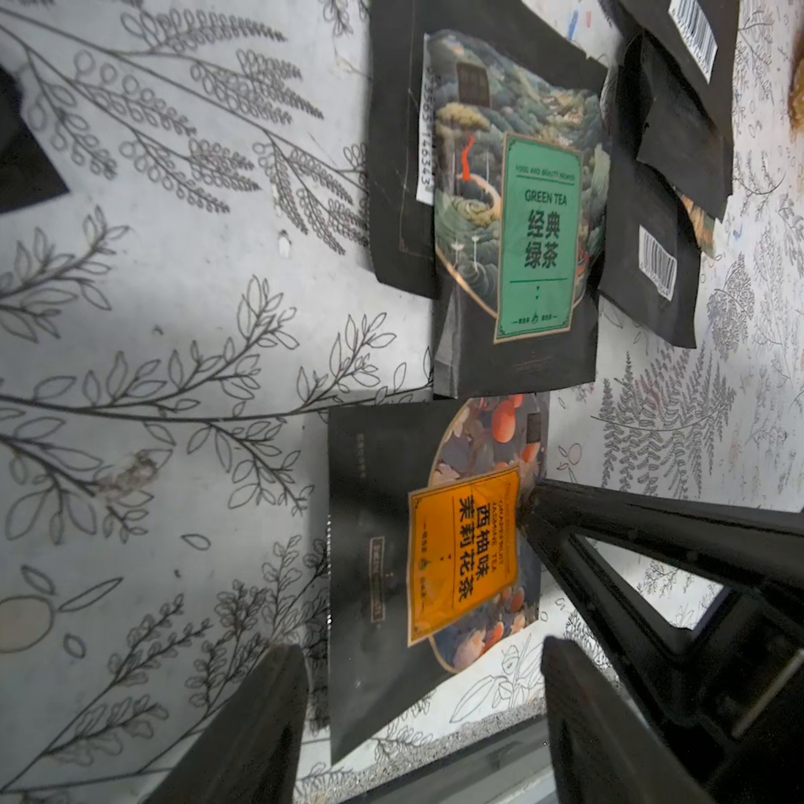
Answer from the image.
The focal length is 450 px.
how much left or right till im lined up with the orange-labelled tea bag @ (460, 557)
Right by 0.013 m.
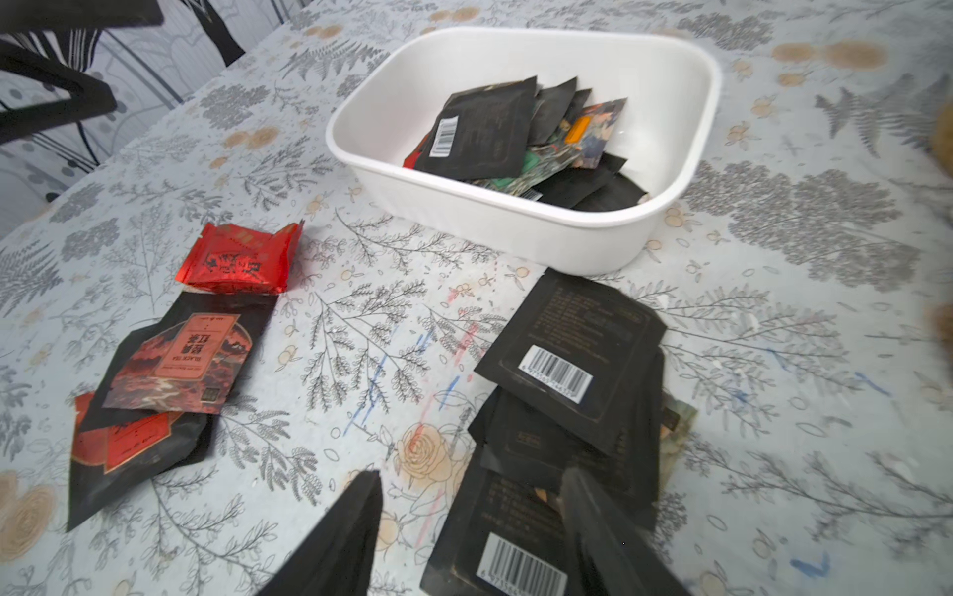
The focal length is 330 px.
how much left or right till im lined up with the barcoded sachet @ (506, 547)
Right by 0.014 m.
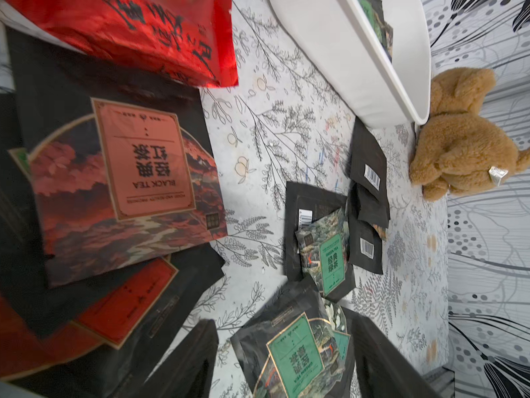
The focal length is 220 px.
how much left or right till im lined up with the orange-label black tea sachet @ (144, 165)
Left by 0.066 m.
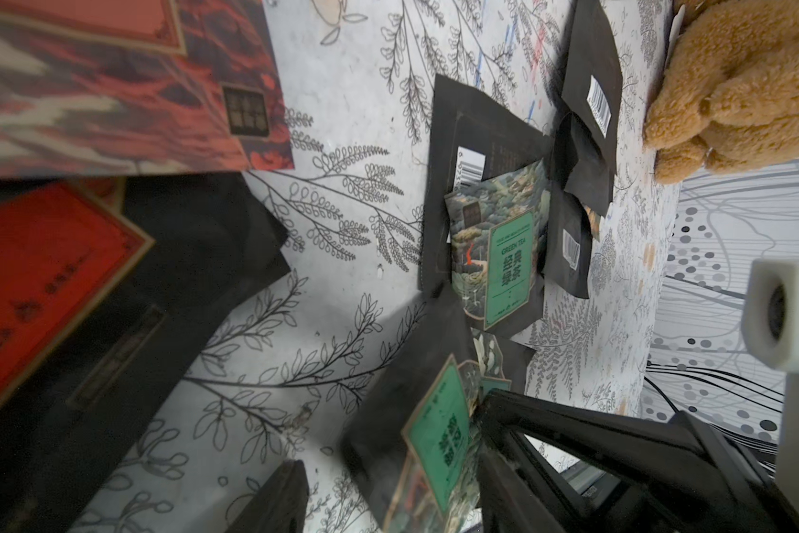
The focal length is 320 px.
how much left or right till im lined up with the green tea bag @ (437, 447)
Right by 0.019 m.
